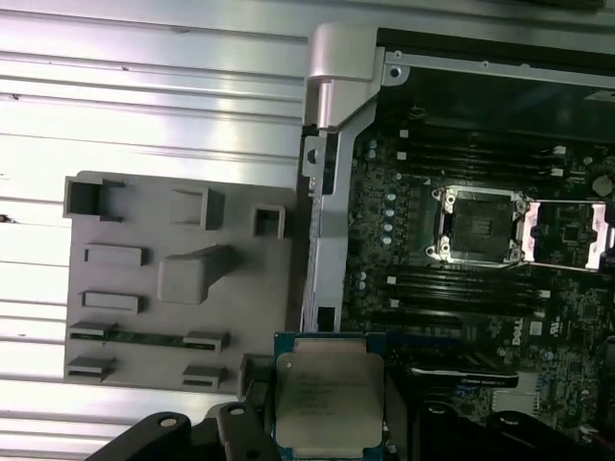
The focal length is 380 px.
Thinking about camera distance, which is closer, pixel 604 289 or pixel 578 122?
pixel 578 122

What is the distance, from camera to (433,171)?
366 mm

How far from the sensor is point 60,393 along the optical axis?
15.09 inches

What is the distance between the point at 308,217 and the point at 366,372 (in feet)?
0.744

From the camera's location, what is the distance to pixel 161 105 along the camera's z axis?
370mm

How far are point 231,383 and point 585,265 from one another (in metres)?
0.347

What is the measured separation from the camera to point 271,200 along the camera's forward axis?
37.3cm

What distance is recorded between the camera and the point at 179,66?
36.9 centimetres

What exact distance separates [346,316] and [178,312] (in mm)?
166

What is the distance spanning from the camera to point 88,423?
38.6cm

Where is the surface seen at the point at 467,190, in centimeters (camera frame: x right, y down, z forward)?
(15.5, -4.3, 36.7)

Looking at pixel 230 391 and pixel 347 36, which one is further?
pixel 230 391

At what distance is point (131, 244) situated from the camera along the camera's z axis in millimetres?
369

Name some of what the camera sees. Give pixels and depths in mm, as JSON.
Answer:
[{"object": "socket", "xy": [478, 226], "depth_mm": 368}, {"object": "cpu", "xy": [327, 394], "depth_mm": 146}]

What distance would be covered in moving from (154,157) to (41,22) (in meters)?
0.167

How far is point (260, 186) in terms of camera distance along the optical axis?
37.3 centimetres

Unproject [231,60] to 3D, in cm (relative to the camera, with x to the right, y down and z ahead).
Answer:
(-7.5, -17.1, 36.9)

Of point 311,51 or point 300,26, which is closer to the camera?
point 311,51
